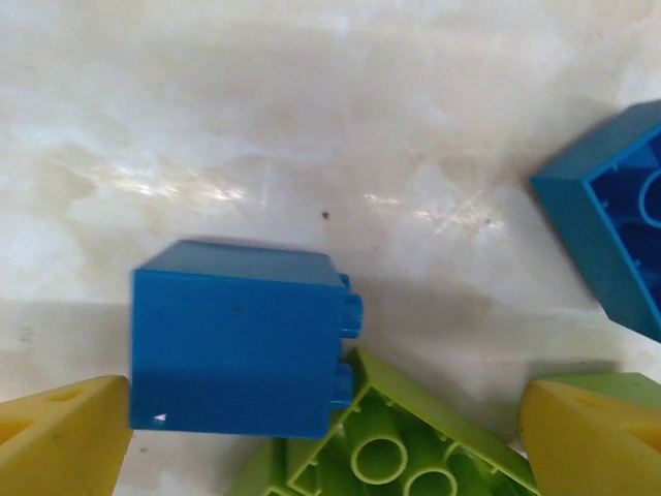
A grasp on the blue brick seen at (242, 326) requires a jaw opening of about 0.04m.
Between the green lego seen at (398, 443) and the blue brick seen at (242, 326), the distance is 0.05m.
